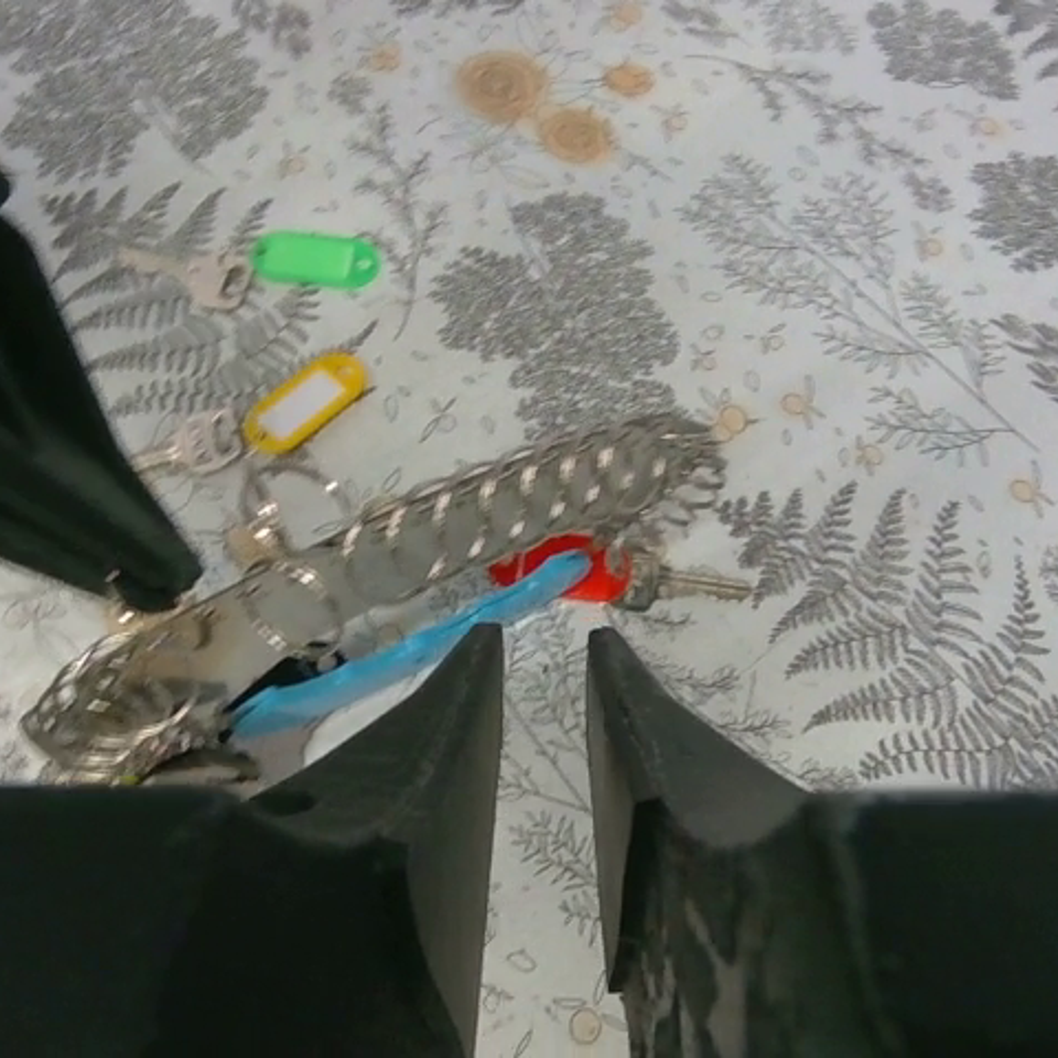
If one sentence says the green key at (320, 261) is not left of centre and another says the green key at (320, 261) is not right of centre, which sentence is correct, the second or the first?
A. the first B. the second

B

If one person said the yellow key at (303, 408) is left of the red tag at (607, 585) and another said the red tag at (607, 585) is left of the yellow key at (303, 408), which claim would be wrong, the first claim or the second claim?
A. the second claim B. the first claim

A

With pixel rows counted downward from the top edge, which has the smaller row number, the yellow key at (303, 408) or the red tag at (607, 585)?
A. the yellow key B. the red tag

A

Moving the center of a region of interest from the red tag at (607, 585) over to the green key at (320, 261), is the horizontal move to the right or left?
A. right B. left

B

